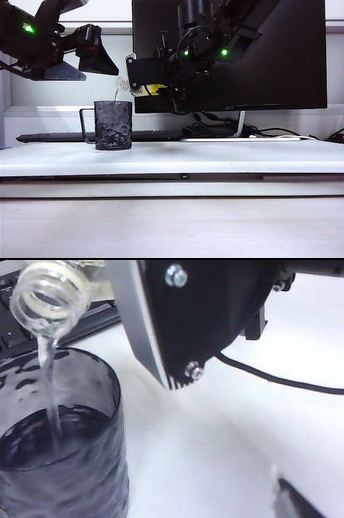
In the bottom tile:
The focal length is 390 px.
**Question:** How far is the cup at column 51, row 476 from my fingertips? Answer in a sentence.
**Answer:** Distance from the claw tips to the cup at column 51, row 476 is estimated at 79 mm.

